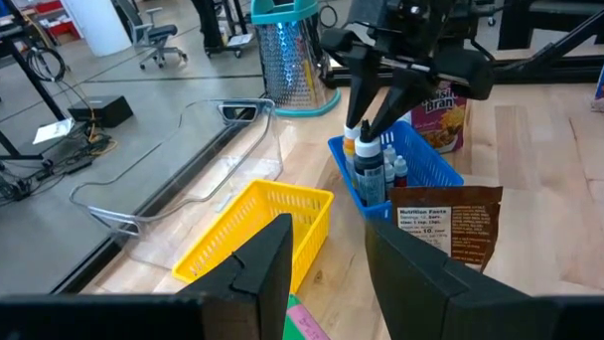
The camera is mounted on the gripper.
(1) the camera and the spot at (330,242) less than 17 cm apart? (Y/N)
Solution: N.
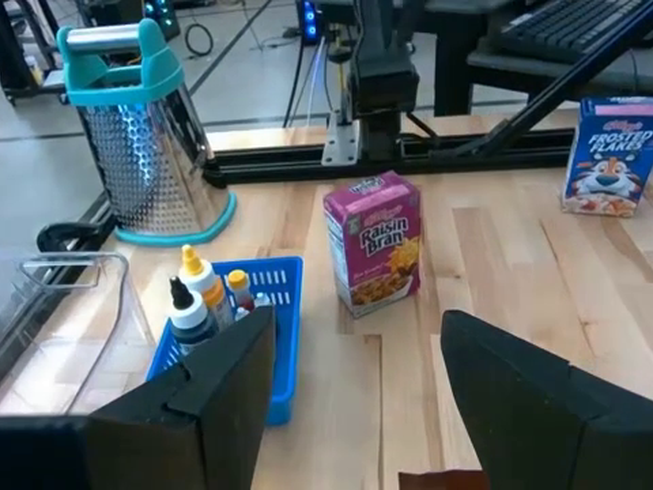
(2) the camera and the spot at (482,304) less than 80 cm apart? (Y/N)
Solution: Y.
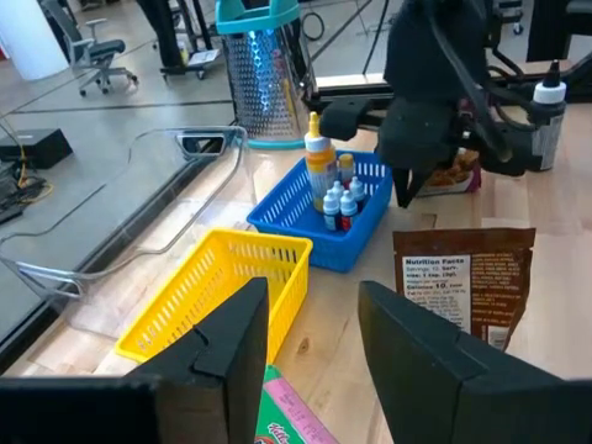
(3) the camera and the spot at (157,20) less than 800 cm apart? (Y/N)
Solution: Y.
